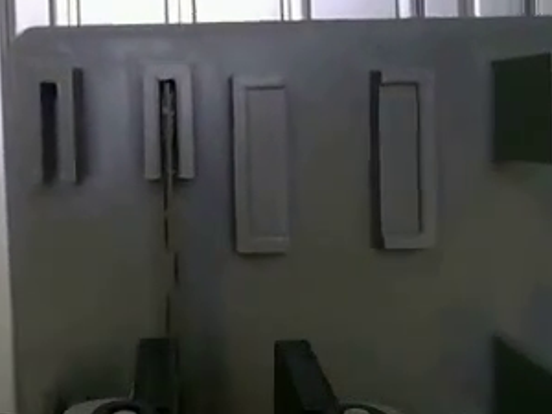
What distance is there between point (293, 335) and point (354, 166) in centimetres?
6.0

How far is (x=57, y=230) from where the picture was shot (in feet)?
0.777

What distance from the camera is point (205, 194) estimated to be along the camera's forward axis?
0.241m

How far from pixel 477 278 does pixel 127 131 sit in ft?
0.419

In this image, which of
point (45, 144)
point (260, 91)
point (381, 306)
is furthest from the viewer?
point (381, 306)

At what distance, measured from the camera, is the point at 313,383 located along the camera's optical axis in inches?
5.20

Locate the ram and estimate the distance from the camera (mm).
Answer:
(172, 230), 241 mm

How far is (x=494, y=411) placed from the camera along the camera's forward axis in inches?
10.45

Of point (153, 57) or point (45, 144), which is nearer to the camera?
point (45, 144)

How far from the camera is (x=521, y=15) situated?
10.27 inches

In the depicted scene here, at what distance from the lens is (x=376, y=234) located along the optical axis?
0.251m

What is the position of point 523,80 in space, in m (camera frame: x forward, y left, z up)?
(0.232, -0.075, 0.039)

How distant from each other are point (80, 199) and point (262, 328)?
0.246 ft

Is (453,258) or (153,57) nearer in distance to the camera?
(153,57)

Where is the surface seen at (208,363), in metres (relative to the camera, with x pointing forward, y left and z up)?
(0.249, 0.023, -0.052)

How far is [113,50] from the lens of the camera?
232 mm

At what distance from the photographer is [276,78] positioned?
233 mm

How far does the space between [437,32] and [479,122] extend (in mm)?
33

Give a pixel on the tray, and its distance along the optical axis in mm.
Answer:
(319, 299), 252 mm
